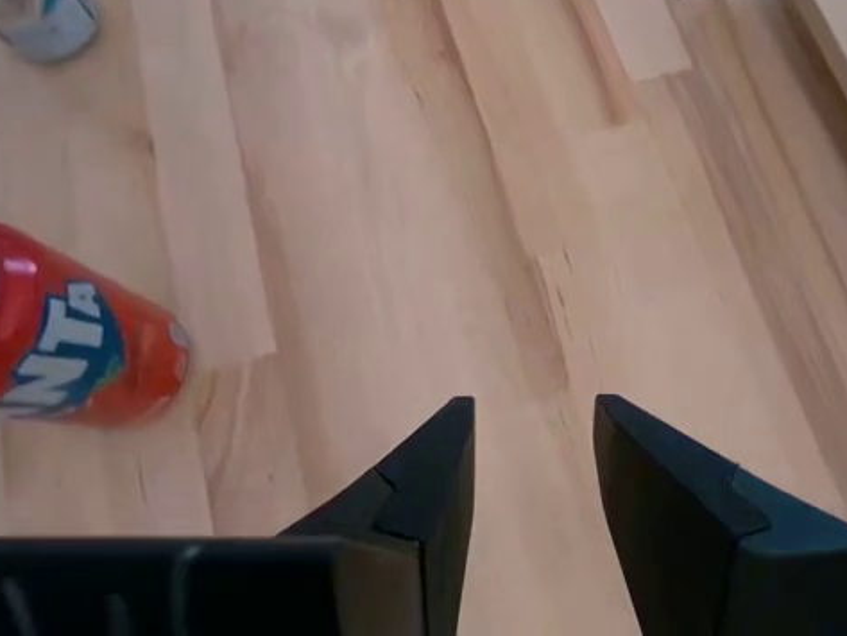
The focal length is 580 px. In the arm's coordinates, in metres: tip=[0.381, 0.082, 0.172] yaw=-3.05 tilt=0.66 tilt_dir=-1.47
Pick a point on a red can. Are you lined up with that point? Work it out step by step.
Red can: at (47, 346)
Going straight down, the gripper lands at: (510, 465)
Offset right in the picture ~ -0.161 m
Offset up in the picture ~ 0.033 m
Picture right, in the arm's axes = (cos(yaw), sin(yaw)) = (cos(-3.05), sin(-3.05)) = (-0.996, -0.091)
Picture up, in the arm's axes = (-sin(yaw), cos(yaw)) = (0.091, -0.996)
Move = offset right * picture right + offset up * picture up = -0.161 * (-0.996, -0.091) + 0.033 * (0.091, -0.996) = (0.163, -0.018) m
New position = tip + move = (0.381, 0.082) + (0.163, -0.018) = (0.544, 0.064) m
Distance to move = sqrt(0.163**2 + (-0.018)**2) = 0.164 m
Lined up (within 0.02 m)? 0.164 >= 0.02, so no
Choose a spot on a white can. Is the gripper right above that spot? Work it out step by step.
White can: at (43, 20)
Going straight down, the gripper lands at: (510, 465)
Offset right in the picture ~ -0.254 m
Offset up in the picture ~ 0.231 m
Picture right, in the arm's axes = (cos(yaw), sin(yaw)) = (cos(-3.05), sin(-3.05)) = (-0.996, -0.091)
Picture up, in the arm's axes = (-sin(yaw), cos(yaw)) = (0.091, -0.996)
Move = offset right * picture right + offset up * picture up = -0.254 * (-0.996, -0.091) + 0.231 * (0.091, -0.996) = (0.274, -0.207) m
New position = tip + move = (0.381, 0.082) + (0.274, -0.207) = (0.655, -0.125) m
Distance to move = sqrt(0.274**2 + (-0.207)**2) = 0.343 m
Lined up (within 0.02 m)? 0.343 >= 0.02, so no
